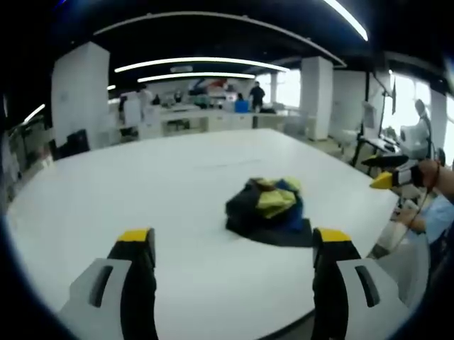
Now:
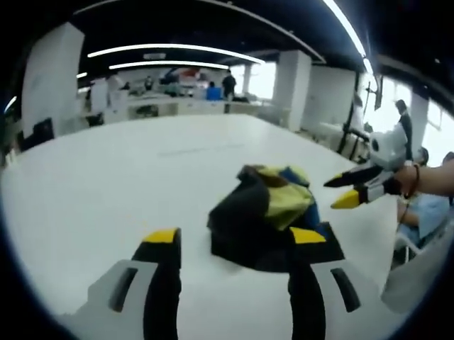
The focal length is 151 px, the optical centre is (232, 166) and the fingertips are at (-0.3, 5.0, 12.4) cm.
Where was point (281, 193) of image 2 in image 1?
[269, 194]
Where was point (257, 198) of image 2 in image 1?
[250, 197]
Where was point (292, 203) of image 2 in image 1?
[274, 201]
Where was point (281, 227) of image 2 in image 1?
[268, 216]
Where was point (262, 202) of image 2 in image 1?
[254, 200]
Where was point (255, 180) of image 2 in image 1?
[251, 187]
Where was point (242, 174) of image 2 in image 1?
[246, 183]
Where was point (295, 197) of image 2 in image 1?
[277, 198]
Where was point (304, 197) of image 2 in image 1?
[285, 199]
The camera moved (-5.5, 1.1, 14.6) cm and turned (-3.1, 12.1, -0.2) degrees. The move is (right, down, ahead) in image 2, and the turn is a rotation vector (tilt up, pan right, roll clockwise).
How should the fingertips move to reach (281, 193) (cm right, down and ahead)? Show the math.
Same point in image 1: (269, 194)
Lens distortion: small
Corrected for the turn = (269, 194) rotated by (3.1, -12.1, 0.2) degrees = (236, 185)
Shift in x = 236 − 281 = -45 px
Pixels from centre = 236 − 232 = 4 px
Depth = (focal length × move right − pixels from centre × move ahead) ÷ shift = (151 × (-5.5) − 4 × 14.6) ÷ (-45) = (-830.5 − 58.4) ÷ (-45) = -888.9 ÷ (-45) = 19.8 cm
Right of the camera ≈ 6.7 cm
Down from the camera ≈ 3.7 cm
Offset = (right, down, depth) − fingertips = (6.7, 3.7, 19.8) − (-0.3, 5.0, 12.4) = (7.0, -1.3, 7.4) cm
Between the fingers? no
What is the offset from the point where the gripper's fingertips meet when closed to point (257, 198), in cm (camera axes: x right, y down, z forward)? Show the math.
Same point in image 1: (250, 197)
Lens distortion: small
Corrected for the turn = (250, 197) rotated by (3.1, -12.1, 0.2) degrees = (218, 188)
Shift in x = 218 − 257 = -39 px
Pixels from centre = 218 − 232 = -14 px
Depth = (focal length × move right − pixels from centre × move ahead) ÷ shift = (151 × (-5.5) − (-14) × 14.6) ÷ (-39) = (-830.5 − (-204.4)) ÷ (-39) = -626.1 ÷ (-39) = 16.1 cm
Right of the camera = (x − centre x) × depth ÷ focal length = (257 − 232) × 16.1 ÷ 151 = 2.7 cm
Down from the camera = (y − centre y) × depth ÷ focal length = (198 − 166) × 16.1 ÷ 151 = 3.4 cm
Offset = (right, down, depth) − fingertips = (2.7, 3.4, 16.1) − (-0.3, 5.0, 12.4) = (3.0, -1.6, 3.7) cm
Between the fingers? no
